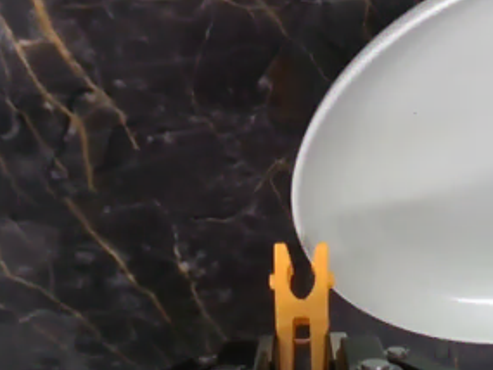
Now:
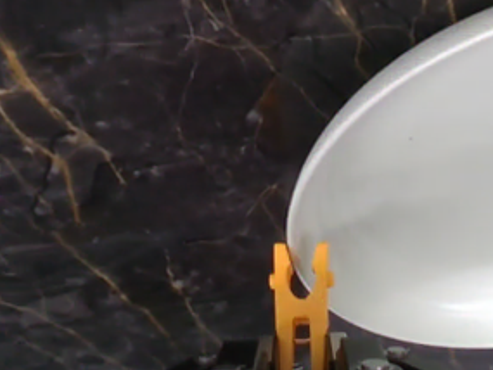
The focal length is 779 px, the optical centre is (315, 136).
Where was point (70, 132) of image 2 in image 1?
[88, 89]
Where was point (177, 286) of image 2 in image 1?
[183, 268]
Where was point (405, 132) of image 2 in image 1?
[410, 104]
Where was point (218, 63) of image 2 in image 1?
[233, 22]
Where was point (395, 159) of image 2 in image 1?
[399, 134]
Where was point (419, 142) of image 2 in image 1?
[423, 117]
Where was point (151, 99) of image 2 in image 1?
[167, 58]
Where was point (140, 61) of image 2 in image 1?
[159, 17]
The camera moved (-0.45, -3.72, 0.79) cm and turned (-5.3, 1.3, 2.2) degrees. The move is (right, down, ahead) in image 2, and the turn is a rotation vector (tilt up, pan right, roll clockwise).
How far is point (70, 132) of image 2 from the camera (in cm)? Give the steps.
Match in image 1: (88, 89)
Lens distortion: small
Without the rotation = (88, 89) rotated by (5.3, -1.3, -2.2) degrees = (63, 25)
Disparity in y = 25 - 132 = -107 px
Pixels from centre = 25 - 136 = -111 px
Depth = (focal length · move down - pixels from centre · move ahead) / disparity = (779 · (-3.72) - (-111) · 0.79) / (-107) = (-2897.88 - (-87.69)) / (-107) = -2810.19 / (-107) = 26.3 cm
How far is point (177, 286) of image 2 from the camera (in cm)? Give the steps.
Match in image 1: (183, 268)
Lens distortion: small
Without the rotation = (183, 268) rotated by (5.3, -1.3, -2.2) degrees = (170, 200)
Disparity in y = 200 - 286 = -86 px
Pixels from centre = 200 - 136 = 64 px
Depth = (focal length · move down - pixels from centre · move ahead) / disparity = (779 · (-3.72) - 64 · 0.79) / (-86) = (-2897.88 - 50.56) / (-86) = -2948.44 / (-86) = 34.3 cm
